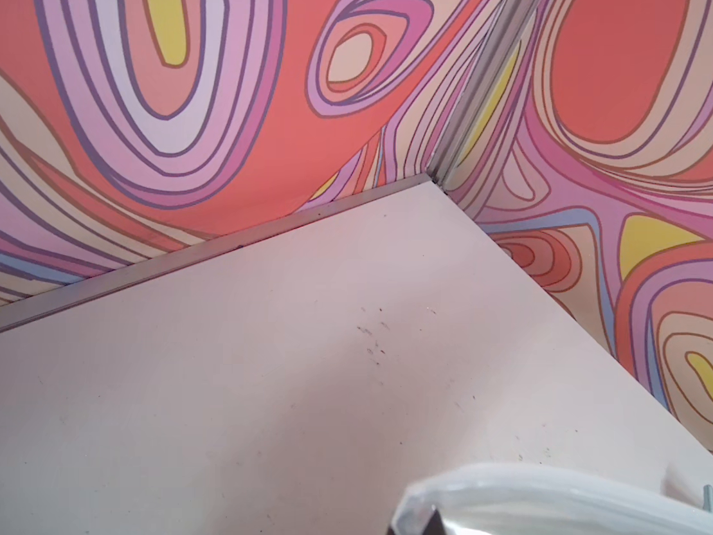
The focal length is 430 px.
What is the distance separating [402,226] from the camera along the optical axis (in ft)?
2.05

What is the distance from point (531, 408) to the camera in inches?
18.78

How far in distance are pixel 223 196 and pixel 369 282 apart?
0.19m

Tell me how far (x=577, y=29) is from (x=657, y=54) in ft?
0.36

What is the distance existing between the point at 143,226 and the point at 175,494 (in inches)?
9.58

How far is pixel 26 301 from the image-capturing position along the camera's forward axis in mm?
419

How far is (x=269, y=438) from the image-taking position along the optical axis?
1.242ft

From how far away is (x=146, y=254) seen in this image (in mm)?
481

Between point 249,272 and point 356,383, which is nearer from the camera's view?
point 356,383

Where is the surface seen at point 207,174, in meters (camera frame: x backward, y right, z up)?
(-0.471, -0.148, 0.088)

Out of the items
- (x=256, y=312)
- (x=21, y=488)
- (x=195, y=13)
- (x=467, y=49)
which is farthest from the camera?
(x=467, y=49)

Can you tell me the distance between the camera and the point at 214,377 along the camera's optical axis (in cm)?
40.2

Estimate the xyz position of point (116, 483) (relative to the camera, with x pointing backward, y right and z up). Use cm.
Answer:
(-33.0, -17.0, -14.7)

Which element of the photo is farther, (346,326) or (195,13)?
(346,326)

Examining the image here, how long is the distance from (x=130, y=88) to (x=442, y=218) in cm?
43.4

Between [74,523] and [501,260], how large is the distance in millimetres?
558

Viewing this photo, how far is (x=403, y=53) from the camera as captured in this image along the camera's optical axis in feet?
1.78

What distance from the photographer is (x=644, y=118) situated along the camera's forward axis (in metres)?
0.52

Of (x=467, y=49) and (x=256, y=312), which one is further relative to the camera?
(x=467, y=49)

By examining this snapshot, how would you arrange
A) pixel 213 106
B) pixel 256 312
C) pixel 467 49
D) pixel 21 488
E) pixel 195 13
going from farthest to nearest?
pixel 467 49 > pixel 256 312 > pixel 213 106 > pixel 195 13 > pixel 21 488

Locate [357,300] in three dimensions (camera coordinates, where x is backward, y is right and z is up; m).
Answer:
(-0.508, 0.004, -0.037)

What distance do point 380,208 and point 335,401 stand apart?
0.30 metres

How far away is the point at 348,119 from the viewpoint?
0.56 metres
